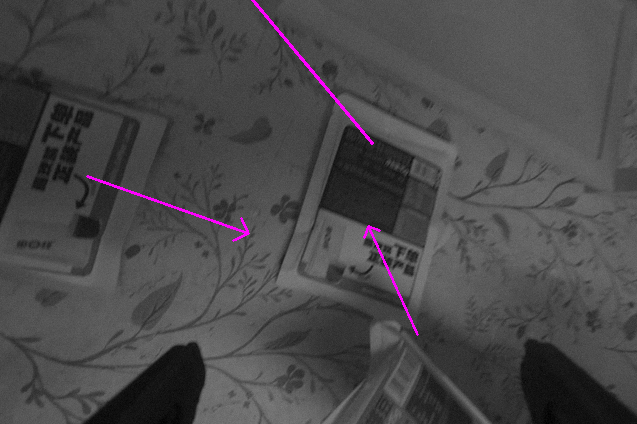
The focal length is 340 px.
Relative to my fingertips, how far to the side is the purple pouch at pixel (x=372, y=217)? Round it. right 1 cm
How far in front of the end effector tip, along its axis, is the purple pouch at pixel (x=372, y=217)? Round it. 12 cm
